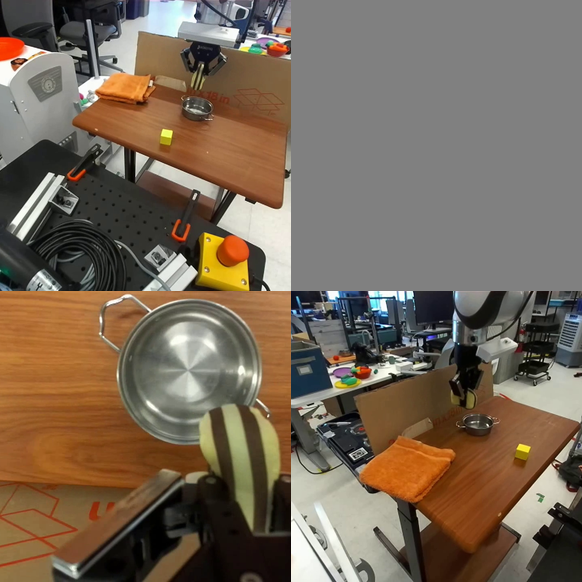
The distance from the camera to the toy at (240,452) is 129 mm.
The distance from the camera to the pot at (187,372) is 228 mm.
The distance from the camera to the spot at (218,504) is 102 mm.
